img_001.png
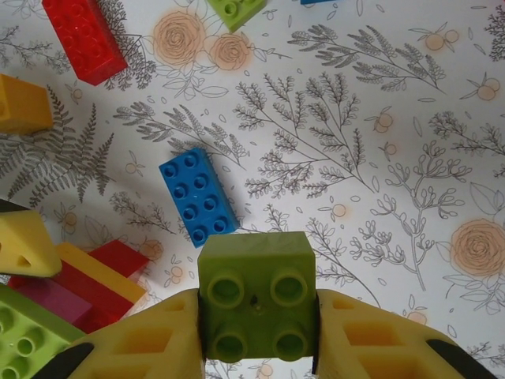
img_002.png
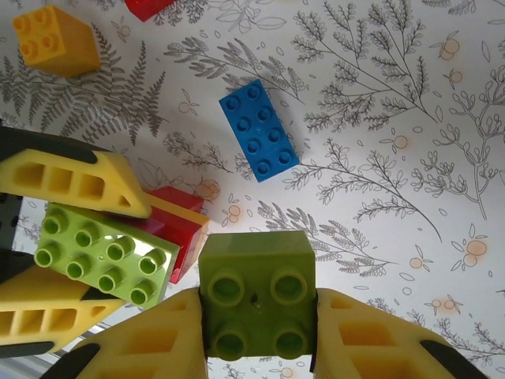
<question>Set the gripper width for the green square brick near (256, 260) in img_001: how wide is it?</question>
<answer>~3.1 cm</answer>
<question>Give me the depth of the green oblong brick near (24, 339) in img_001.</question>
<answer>~13.6 cm</answer>
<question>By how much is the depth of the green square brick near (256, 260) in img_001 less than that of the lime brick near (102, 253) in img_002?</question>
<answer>5.7 cm</answer>
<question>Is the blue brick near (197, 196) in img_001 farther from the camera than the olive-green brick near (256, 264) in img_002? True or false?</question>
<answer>true</answer>
